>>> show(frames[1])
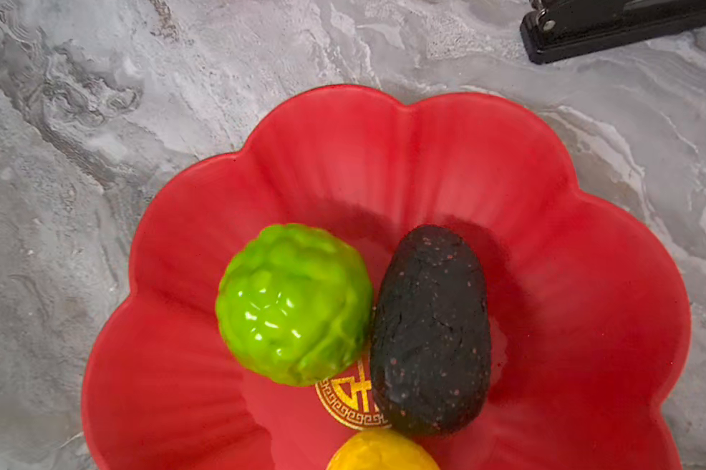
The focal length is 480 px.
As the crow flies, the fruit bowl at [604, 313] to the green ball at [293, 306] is thirteen centimetres.
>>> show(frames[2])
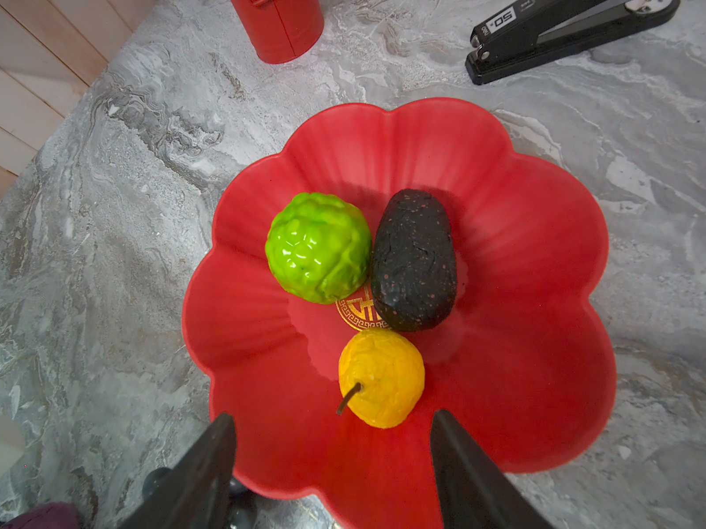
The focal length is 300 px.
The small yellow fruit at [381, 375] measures five centimetres across.
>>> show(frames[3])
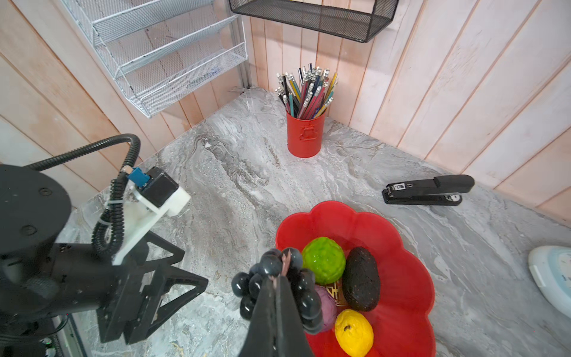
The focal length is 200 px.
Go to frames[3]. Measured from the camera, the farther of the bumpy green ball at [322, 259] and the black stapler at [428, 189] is the black stapler.
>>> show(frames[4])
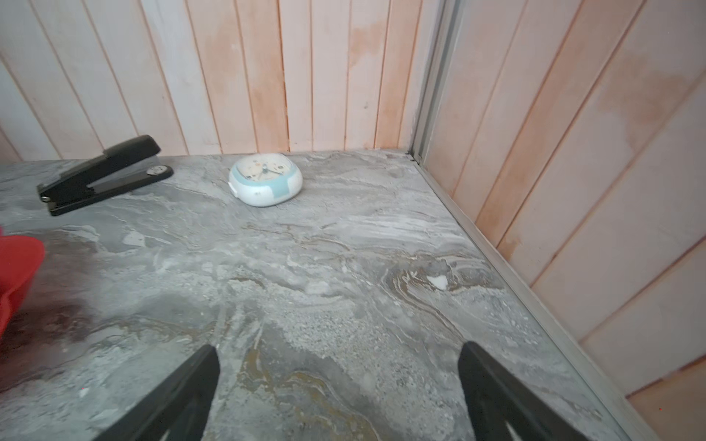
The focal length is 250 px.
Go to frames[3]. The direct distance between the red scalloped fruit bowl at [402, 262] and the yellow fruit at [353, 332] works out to fourteen centimetres.
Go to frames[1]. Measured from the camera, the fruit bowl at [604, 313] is twenty-one centimetres away.
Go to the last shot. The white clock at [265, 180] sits thirty-four centimetres from the camera.
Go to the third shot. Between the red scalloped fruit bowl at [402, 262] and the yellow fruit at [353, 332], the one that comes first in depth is the yellow fruit.
